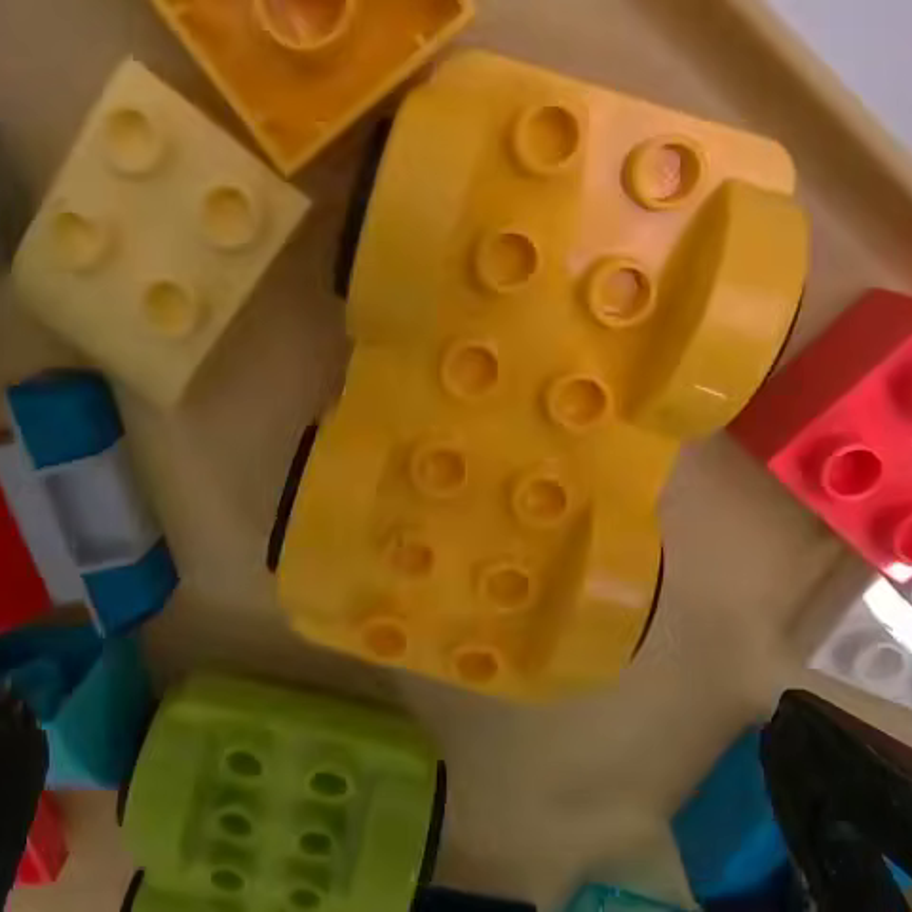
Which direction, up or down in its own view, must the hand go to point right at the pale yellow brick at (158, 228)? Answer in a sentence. To line up on the pale yellow brick at (158, 228), the camera view shows the gripper should go up.
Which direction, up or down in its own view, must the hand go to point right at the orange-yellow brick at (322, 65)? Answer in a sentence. To line up on the orange-yellow brick at (322, 65), the camera view shows the gripper should go up.
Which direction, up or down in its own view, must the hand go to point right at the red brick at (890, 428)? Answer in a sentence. To line up on the red brick at (890, 428), the camera view shows the gripper should go up.
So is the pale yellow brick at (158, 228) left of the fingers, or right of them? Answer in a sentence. To center on the pale yellow brick at (158, 228), the arm must translate left.
